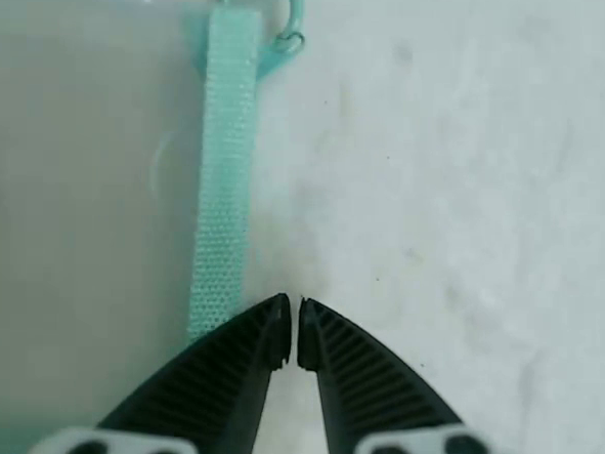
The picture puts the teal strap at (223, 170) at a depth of 4.9 inches.
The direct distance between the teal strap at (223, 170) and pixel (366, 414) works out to 2.8 inches.
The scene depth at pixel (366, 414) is 3.5 inches.
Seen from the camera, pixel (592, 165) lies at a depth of 5.7 inches.
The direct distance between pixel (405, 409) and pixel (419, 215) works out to 2.8 inches.
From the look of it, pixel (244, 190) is 4.9 inches from the camera.
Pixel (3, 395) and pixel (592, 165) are 7.7 inches apart.
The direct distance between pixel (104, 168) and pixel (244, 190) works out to 1.8 inches.
